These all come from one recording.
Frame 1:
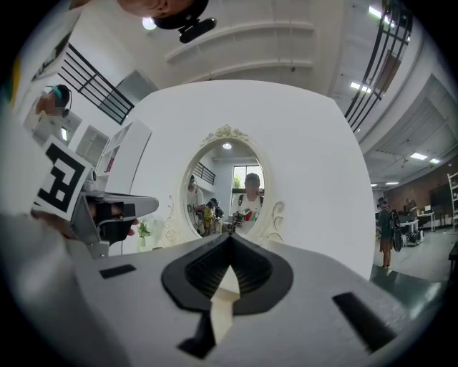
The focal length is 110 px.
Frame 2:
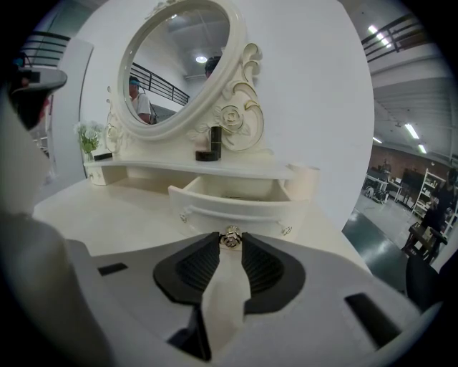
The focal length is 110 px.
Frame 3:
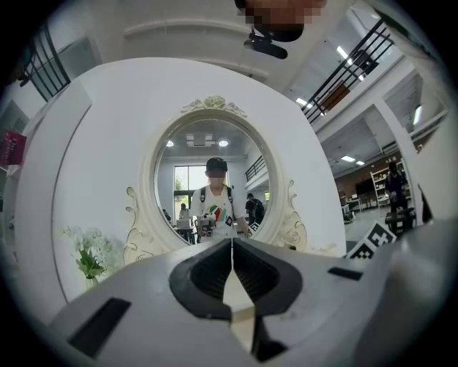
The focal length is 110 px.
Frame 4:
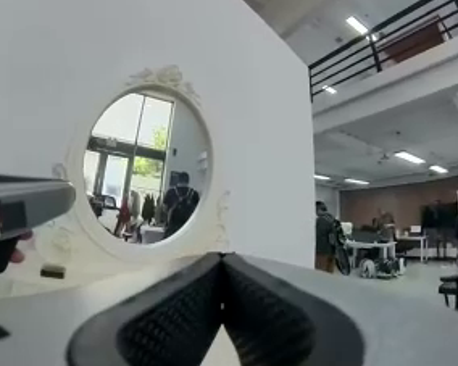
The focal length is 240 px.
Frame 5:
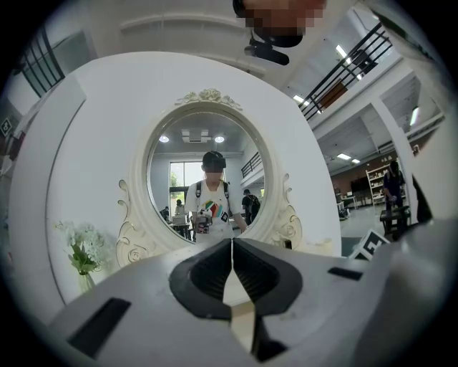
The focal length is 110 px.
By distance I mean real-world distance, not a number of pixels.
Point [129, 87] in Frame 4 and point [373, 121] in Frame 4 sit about 356 cm from each other.
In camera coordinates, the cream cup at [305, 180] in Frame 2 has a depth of 20 cm.
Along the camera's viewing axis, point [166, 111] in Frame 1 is 104 cm out.
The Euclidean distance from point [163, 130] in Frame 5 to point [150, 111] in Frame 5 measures 11 cm.
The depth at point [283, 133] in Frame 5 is 55 cm.
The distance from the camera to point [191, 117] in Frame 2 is 26 cm.
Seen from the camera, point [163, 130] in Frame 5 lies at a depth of 36 cm.
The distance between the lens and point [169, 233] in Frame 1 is 53 cm.
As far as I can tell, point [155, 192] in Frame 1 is 69 cm from the camera.
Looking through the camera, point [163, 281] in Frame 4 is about 9 cm away.
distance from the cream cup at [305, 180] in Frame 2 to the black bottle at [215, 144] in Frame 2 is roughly 22 cm
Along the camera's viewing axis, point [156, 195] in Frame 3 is 31 cm out.
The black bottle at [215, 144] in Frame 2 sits 24 cm from the camera.
